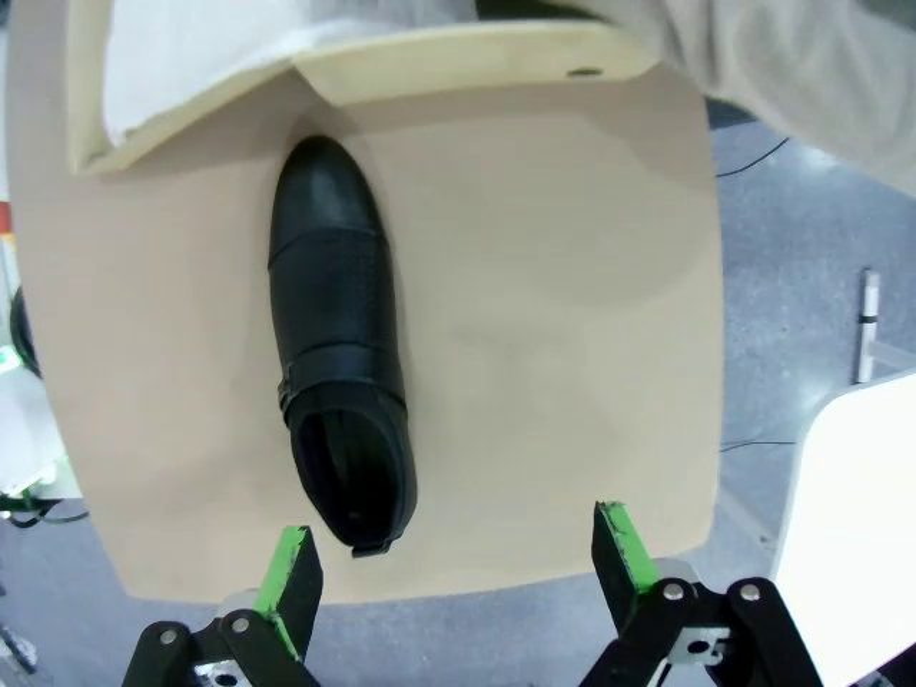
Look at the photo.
Does the shoe at 341,337 have a width larger than 44mm? (Y/N)
Answer:
Y
